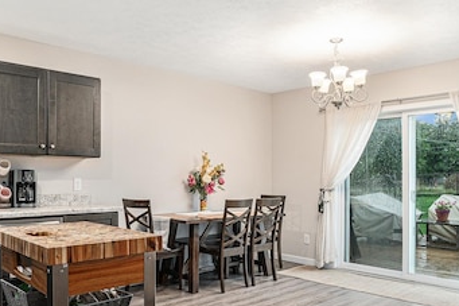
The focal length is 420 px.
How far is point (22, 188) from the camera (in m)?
3.938
